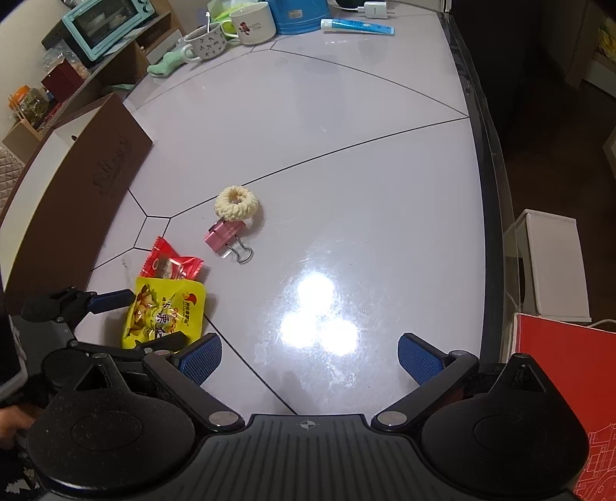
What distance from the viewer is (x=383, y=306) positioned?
230 mm

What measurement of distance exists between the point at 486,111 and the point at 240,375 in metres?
0.43

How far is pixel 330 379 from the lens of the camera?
0.709ft

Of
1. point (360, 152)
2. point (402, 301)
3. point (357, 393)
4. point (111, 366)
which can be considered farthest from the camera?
point (360, 152)

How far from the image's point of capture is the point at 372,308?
23.1cm

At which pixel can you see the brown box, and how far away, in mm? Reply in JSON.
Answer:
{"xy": [77, 185], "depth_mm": 265}

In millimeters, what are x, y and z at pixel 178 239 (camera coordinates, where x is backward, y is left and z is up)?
(-298, 144, 31)

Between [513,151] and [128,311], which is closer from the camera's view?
[128,311]

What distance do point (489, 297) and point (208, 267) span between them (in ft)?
0.87

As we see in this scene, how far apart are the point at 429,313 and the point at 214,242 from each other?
206 millimetres

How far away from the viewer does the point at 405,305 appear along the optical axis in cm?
22.7

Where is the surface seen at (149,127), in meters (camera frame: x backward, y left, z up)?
(-0.414, 0.281, 0.249)

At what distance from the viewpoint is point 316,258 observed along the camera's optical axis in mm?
257

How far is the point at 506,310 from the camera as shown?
0.673 ft

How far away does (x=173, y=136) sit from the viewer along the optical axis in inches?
14.96

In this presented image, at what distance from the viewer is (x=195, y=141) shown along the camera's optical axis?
0.36m

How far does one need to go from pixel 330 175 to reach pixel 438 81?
0.806 ft

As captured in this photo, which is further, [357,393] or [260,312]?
[260,312]
